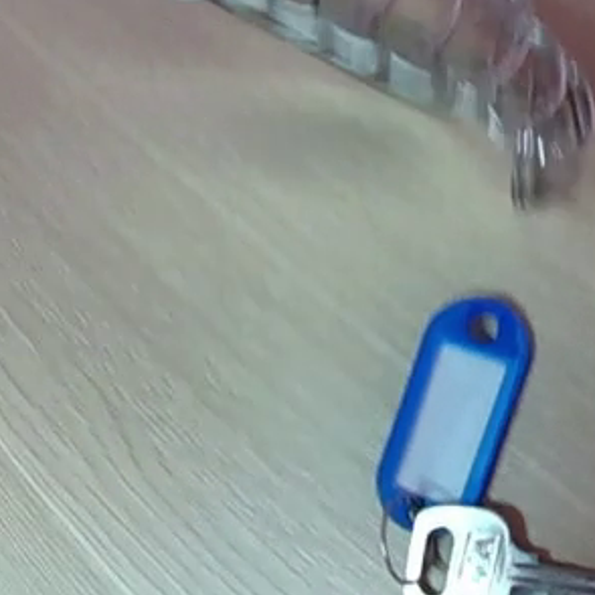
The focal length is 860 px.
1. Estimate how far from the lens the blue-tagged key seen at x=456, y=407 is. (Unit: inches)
6.6 inches
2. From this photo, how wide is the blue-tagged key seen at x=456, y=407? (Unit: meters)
0.024 meters
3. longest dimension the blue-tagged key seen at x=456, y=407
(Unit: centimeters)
4.5 centimeters
